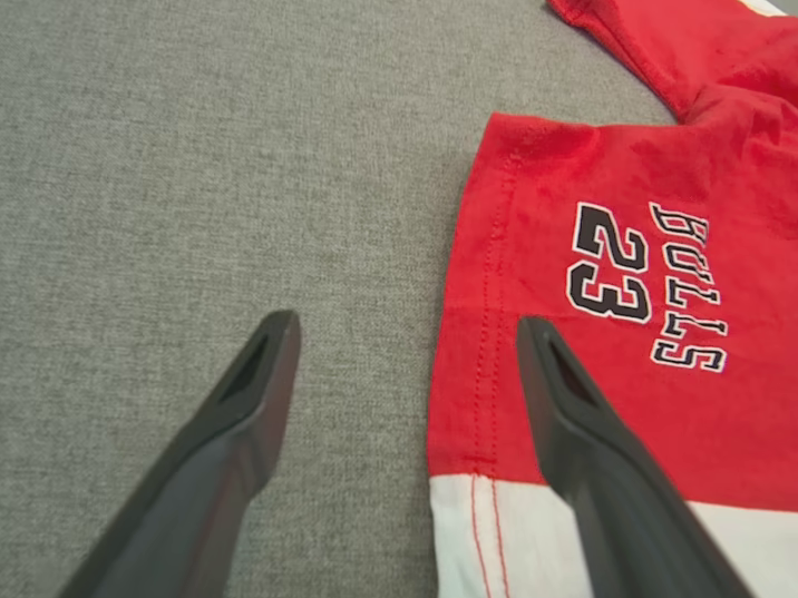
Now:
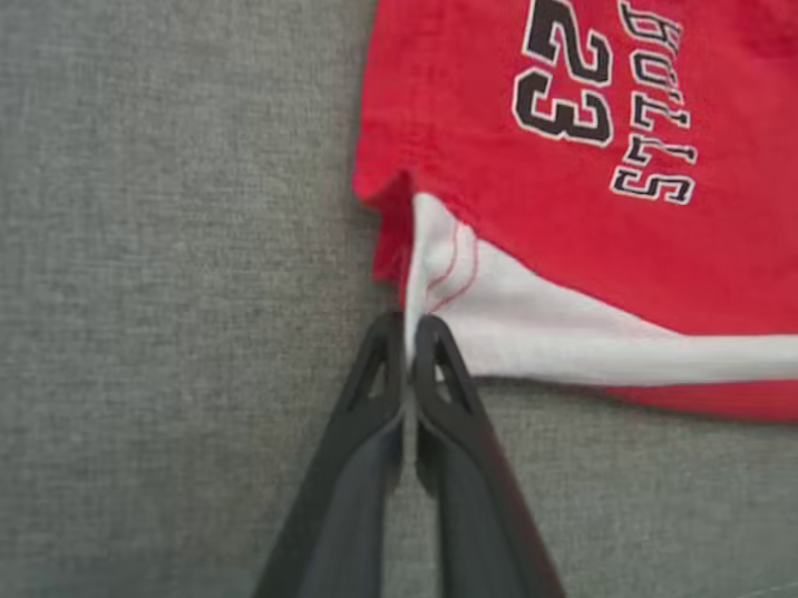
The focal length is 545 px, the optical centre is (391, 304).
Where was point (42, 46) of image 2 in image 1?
[215, 258]
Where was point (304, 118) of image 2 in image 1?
[402, 308]
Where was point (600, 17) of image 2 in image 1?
[635, 218]
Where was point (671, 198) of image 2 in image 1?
[706, 367]
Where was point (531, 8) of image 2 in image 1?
[578, 215]
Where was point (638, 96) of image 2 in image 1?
[671, 280]
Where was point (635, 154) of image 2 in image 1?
[672, 328]
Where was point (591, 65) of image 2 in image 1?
[630, 256]
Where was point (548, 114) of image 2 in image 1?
[596, 296]
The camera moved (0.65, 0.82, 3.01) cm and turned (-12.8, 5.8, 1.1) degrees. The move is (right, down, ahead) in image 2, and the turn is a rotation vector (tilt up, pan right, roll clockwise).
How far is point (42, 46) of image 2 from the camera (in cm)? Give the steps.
In image 1: (215, 258)
Lens distortion: too large to triangulate
Depth by eye ≈ 10.4 cm
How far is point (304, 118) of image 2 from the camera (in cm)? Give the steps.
In image 1: (402, 308)
Lens distortion: small
With the camera's turn undone = (402, 308) rotated by (12.8, -5.8, -1.1) degrees = (345, 184)
Shift in y = 184 - 118 = 66 px
Pixels from centre = 184 - 304 = -120 px
Depth = (focal length × move down - pixels from centre × move ahead) / shift = (545 × 0.82 - (-120) × 3.01) / 66 = (446.9 - (-361.2)) / 66 = 808.1 / 66 = 12.2 cm
